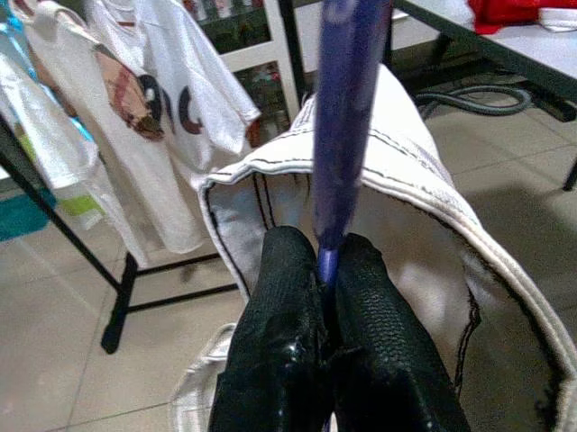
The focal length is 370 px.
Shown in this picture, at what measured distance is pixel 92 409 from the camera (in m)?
0.87

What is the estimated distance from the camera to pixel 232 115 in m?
0.64

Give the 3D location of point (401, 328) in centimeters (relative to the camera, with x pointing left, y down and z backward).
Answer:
(-1.9, 1.9, -6.0)

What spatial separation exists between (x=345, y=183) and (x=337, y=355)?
3.0cm

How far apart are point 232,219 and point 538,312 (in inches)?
3.54

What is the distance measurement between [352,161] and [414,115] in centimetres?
11.0

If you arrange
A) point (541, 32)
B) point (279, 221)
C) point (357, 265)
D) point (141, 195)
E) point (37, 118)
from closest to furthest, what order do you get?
point (357, 265) < point (279, 221) < point (541, 32) < point (37, 118) < point (141, 195)

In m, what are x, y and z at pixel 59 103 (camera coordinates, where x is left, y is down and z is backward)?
(0.457, -0.219, -0.727)

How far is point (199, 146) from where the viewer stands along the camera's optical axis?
735 mm

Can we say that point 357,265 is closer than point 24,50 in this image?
Yes

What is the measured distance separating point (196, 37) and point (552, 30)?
18.70 inches

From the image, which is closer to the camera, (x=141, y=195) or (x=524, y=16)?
(x=524, y=16)

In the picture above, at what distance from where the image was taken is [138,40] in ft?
2.11

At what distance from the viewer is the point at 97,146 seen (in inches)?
29.67

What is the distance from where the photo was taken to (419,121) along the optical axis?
0.16 meters

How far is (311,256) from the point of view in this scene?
7.8 centimetres

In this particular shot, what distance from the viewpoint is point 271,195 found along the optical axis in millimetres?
120
